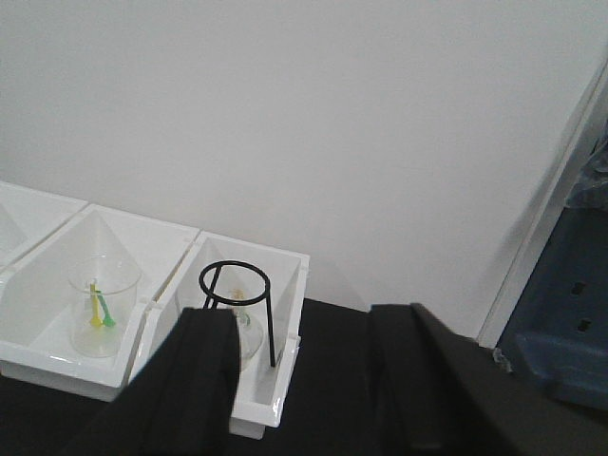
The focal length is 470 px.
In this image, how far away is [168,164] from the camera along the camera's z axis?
0.694 metres

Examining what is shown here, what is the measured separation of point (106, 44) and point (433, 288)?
23.10 inches

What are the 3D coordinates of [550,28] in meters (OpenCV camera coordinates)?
(0.297, -0.226, 0.572)

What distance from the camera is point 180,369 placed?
89mm

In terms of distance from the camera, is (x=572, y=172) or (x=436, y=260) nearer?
(x=572, y=172)

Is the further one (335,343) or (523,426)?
(335,343)

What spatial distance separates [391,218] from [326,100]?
197mm

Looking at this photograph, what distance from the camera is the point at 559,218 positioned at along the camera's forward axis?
0.642 metres

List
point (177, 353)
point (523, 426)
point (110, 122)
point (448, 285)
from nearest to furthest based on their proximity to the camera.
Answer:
point (523, 426), point (177, 353), point (110, 122), point (448, 285)

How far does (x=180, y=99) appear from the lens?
0.651m

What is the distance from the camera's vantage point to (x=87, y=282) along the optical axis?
0.564 metres

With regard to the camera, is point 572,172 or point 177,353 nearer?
point 177,353

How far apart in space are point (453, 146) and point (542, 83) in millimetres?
130

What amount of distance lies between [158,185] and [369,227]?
32.4 cm

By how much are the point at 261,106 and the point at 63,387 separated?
41.2 cm

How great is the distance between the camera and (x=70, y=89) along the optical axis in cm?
66.2

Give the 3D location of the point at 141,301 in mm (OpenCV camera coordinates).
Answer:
(-174, 93, 503)

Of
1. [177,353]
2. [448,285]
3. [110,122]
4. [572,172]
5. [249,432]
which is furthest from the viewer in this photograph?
[448,285]

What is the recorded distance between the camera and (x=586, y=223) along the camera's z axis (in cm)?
63.2

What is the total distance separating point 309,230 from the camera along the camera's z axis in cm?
71.5

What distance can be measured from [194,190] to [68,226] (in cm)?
17.7

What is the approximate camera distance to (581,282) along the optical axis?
0.670 metres

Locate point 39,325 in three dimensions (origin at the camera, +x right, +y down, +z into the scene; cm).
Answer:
(-31.9, 13.4, 57.1)
